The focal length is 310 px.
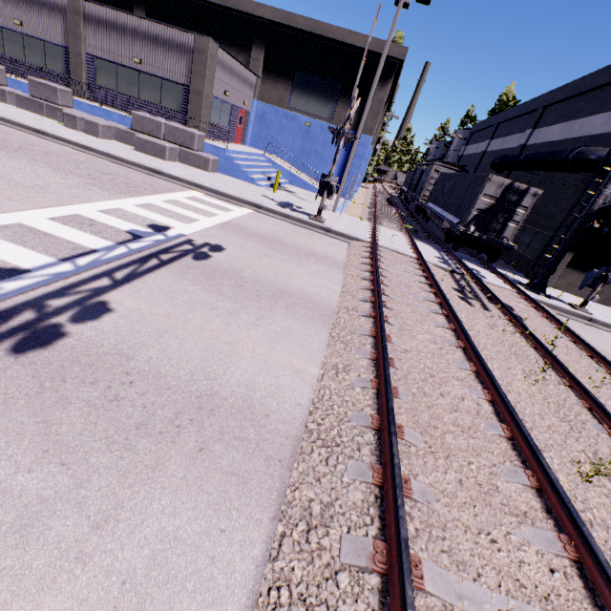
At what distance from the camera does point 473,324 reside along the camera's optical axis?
332 inches

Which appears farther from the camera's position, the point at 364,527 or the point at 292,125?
the point at 292,125

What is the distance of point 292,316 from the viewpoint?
6.28 m

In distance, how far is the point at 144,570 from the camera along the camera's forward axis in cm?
229

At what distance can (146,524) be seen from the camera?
2539 millimetres

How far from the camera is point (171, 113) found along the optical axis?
17.6 metres

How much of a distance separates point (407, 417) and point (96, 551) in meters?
3.63

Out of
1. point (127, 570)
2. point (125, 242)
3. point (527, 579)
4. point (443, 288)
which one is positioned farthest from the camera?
point (443, 288)

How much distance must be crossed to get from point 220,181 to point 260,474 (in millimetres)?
15573

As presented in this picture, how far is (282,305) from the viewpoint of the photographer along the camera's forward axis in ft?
21.5

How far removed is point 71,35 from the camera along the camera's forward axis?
59.9 ft

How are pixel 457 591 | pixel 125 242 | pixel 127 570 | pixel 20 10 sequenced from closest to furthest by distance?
pixel 127 570 < pixel 457 591 < pixel 125 242 < pixel 20 10

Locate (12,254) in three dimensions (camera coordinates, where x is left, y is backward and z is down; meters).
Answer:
(5.15, -5.38, -0.90)

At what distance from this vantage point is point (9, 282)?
4707 mm

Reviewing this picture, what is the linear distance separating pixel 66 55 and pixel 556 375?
96.2 feet

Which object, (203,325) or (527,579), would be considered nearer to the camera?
(527,579)

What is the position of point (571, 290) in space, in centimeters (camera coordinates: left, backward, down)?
(-1413, -1623, -79)

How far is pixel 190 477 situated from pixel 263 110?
94.5ft

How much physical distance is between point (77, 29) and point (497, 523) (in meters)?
28.4

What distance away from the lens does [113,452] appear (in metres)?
2.96

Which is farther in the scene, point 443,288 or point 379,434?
point 443,288

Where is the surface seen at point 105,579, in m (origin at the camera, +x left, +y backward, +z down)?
(1.44, -2.19, 1.96)

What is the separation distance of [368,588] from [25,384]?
391 cm
